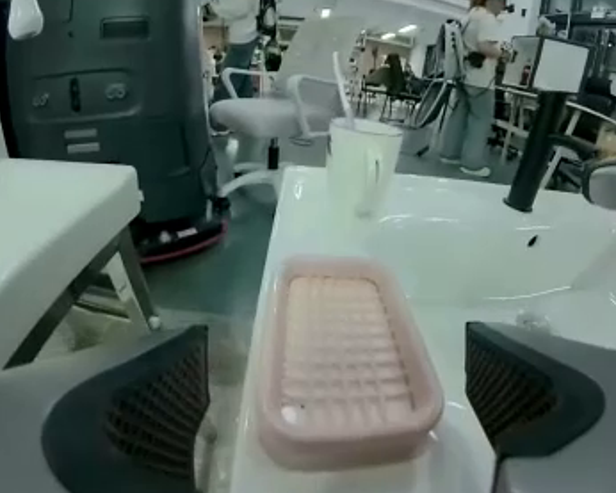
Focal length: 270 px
distance from camera to the spot at x=271, y=356? Round it. -> 0.13 metres
Is it the pink ribbed soap dish located at x=348, y=360 or the spot at x=574, y=187 that's farther from the camera? -> the spot at x=574, y=187
Based on this photo, what's the distance between the pink ribbed soap dish located at x=348, y=360 and the spot at x=554, y=41? Round it. -> 2.41 metres
Not the pixel distance, the real one: how far is the spot at x=574, y=187 from the spot at x=390, y=351? Round it. -> 3.09 metres
From where this photo was taken, how far away is the spot at x=453, y=276? Round it. -> 0.32 metres
What distance separates the spot at x=390, y=351 from the camera? Round it. -> 0.15 metres
Which has the lower depth value, the spot at x=474, y=75 or the spot at x=323, y=91? -> the spot at x=323, y=91
